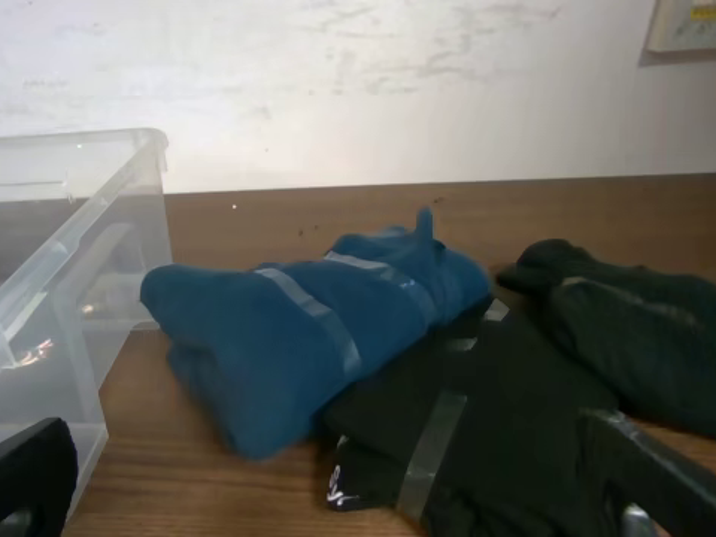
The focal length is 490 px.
1. quick one: in the image, would the container at pixel (42,203) go down or up to get to the blue garment at pixel (284,330)? Return JSON.
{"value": "down"}
2. The container at pixel (42,203) is the destination. Which way should the blue garment at pixel (284,330) be pushed: left or right? Return JSON.
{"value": "left"}
3. quick depth q: does the blue garment at pixel (284,330) need to go farther from the cam or closer to the cam to get to the container at pixel (42,203)? Return JSON.
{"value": "farther"}
